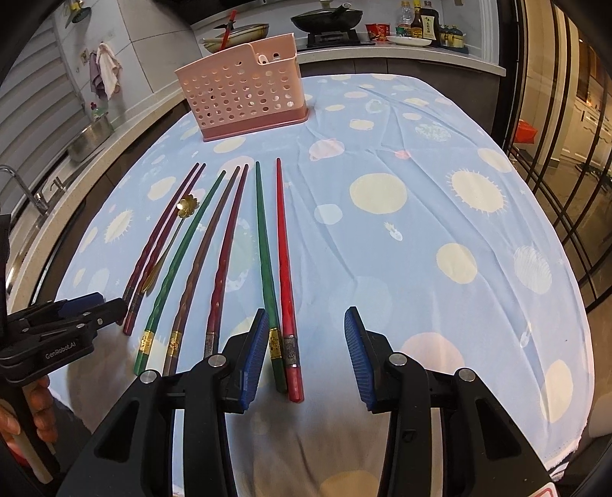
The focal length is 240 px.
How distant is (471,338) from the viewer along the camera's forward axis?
0.379ft

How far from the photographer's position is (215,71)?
0.24 meters

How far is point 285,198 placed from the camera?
0.706 ft

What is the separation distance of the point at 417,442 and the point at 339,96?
48.2cm

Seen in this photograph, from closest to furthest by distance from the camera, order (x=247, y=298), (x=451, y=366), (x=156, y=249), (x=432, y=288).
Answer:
(x=451, y=366) → (x=432, y=288) → (x=247, y=298) → (x=156, y=249)

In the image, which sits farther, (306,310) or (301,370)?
(306,310)

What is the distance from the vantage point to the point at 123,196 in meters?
0.32

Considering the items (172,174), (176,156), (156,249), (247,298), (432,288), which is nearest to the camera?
(432,288)

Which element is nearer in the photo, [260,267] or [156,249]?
[260,267]

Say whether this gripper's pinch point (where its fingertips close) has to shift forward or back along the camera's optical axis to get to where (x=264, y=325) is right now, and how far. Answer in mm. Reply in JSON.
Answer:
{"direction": "back", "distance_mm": 18}

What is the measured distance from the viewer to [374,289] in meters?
0.15

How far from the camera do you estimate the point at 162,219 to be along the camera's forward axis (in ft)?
0.78

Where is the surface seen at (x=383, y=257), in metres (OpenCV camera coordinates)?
(0.053, 0.000, 0.162)

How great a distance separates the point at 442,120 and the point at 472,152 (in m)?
0.09

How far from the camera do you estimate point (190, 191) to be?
0.26 metres

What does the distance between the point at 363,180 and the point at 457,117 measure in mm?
257

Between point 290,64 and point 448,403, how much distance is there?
14.71 inches

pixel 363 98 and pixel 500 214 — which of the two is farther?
pixel 363 98

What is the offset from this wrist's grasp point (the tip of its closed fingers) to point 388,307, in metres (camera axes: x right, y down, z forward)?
(0.049, -0.005, 0.010)

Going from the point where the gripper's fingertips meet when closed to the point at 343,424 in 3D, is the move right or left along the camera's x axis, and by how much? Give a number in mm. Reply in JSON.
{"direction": "right", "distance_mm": 18}

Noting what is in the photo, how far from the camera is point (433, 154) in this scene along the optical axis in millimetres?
224

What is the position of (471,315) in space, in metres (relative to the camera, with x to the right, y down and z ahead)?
(0.106, 0.038, 0.124)

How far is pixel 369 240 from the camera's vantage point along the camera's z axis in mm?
172

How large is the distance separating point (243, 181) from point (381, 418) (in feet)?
0.81

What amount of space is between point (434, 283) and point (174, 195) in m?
0.30

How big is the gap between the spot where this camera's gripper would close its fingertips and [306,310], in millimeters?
20

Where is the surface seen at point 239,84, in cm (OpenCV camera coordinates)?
(-9.8, -24.8, 26.5)
